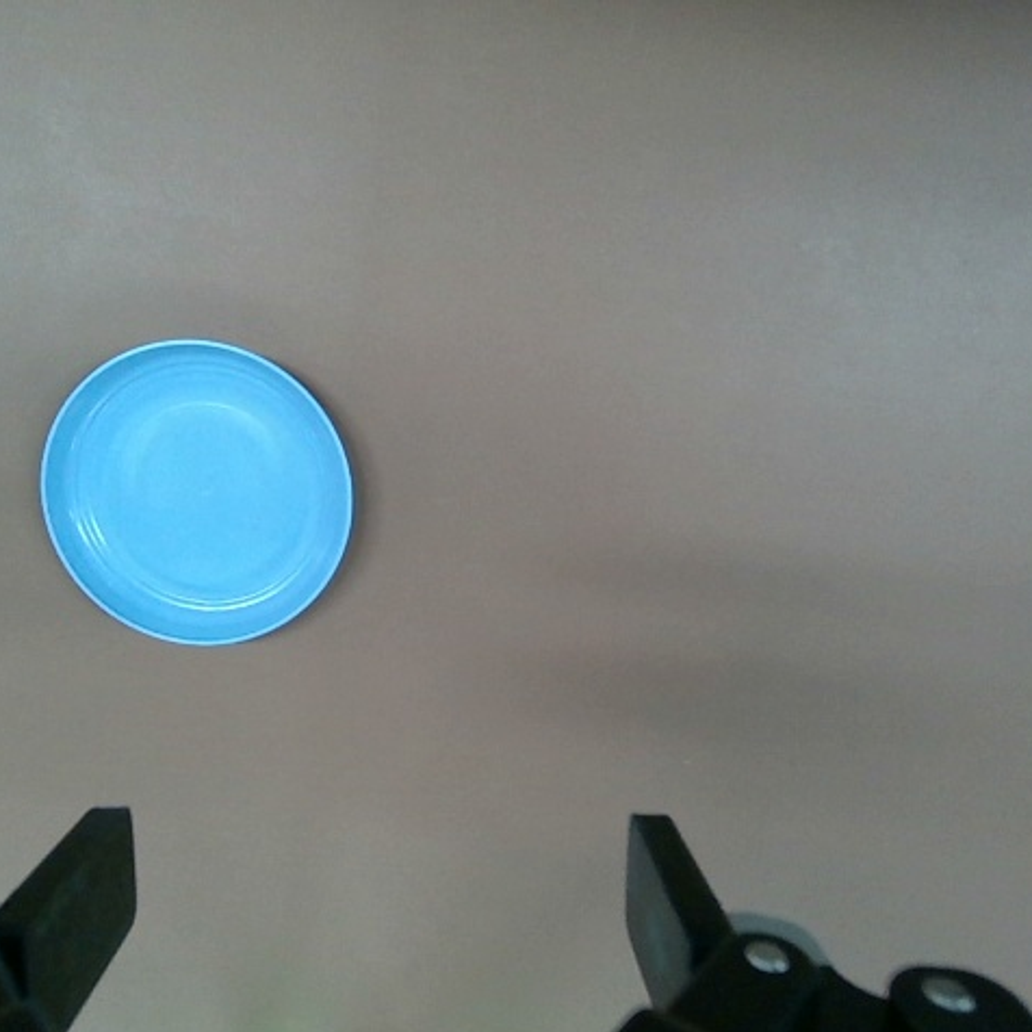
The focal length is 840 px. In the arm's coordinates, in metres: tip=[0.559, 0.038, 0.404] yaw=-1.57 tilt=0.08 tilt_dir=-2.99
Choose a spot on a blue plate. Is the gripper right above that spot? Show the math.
Blue plate: pixel (194, 465)
Going straight down, the gripper lands at: (413, 496)
Offset right in the picture: about -0.143 m
Offset up in the picture: about 0.024 m
Picture right, in the arm's axes = (cos(yaw), sin(yaw)) = (cos(-1.57), sin(-1.57)) = (0.001, -1.000)
Picture up, in the arm's axes = (-sin(yaw), cos(yaw)) = (1.000, 0.001)
Move = offset right * picture right + offset up * picture up = -0.143 * (0.001, -1.000) + 0.024 * (1.000, 0.001) = (0.024, 0.143) m
Target = tip + move = (0.559, 0.038) + (0.024, 0.143) = (0.583, 0.181) m
Length of the move = sqrt(0.024^2 + 0.143^2) = 0.145 m
Lined up (within 0.02 m)? 0.145 >= 0.02, so no
